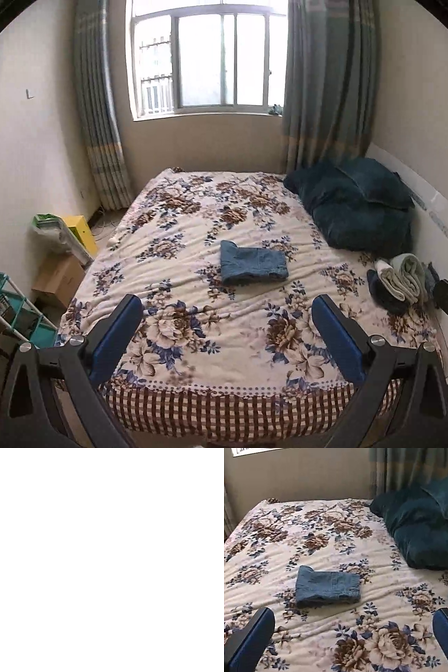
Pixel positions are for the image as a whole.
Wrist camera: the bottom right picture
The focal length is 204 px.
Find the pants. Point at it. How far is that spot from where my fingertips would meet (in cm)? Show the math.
Where the fingertips would meet: pixel (357, 608), depth ≈ 12.9 cm
Pants: pixel (327, 587), depth ≈ 92.6 cm
Ahead = object depth - fingertip depth = 92.6 - 12.9 = 79.7 cm
Right of the fingertips ≈ -13.0 cm
Down from the fingertips ≈ 12.3 cm
Straight-line distance = √(ahead² + right² + down²) = √(79.7² + (-13.0)² + 12.3²) = 81.7 cm
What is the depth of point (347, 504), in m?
1.663
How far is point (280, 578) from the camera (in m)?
1.004
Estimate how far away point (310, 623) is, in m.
0.808
